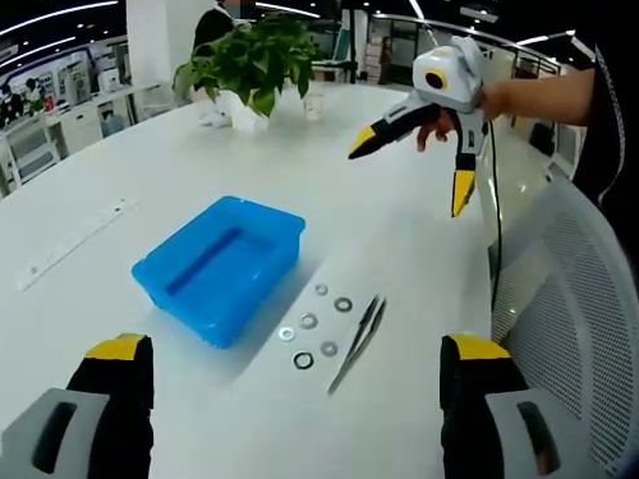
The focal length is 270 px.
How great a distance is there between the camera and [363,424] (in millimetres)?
184

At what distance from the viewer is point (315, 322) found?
262 millimetres

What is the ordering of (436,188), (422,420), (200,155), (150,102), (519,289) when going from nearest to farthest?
(422,420) → (519,289) → (436,188) → (200,155) → (150,102)

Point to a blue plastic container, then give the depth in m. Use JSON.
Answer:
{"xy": [220, 267], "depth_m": 0.305}

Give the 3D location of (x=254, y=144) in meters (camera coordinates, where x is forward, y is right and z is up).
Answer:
(0.619, -0.156, 0.231)

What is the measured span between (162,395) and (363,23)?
662.2 centimetres

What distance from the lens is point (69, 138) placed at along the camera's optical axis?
144.0cm

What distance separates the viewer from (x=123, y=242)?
12.80 inches

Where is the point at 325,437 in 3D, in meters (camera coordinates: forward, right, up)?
(0.174, 0.009, -0.159)

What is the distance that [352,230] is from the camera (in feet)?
1.246

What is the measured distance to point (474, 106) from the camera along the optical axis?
0.248 m

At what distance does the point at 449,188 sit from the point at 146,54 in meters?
3.620

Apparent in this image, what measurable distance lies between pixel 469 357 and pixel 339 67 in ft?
6.114

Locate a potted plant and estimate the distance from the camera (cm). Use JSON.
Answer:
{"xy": [253, 64], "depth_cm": 52.3}

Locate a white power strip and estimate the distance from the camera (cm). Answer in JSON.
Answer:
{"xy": [74, 245], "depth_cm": 30.1}

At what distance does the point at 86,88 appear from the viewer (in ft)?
6.579

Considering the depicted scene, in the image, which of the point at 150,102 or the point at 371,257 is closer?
the point at 371,257

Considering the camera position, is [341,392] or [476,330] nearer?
[341,392]

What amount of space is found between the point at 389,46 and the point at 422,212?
6.168m

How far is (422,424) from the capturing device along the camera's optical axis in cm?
18.0

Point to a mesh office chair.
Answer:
[578,295]
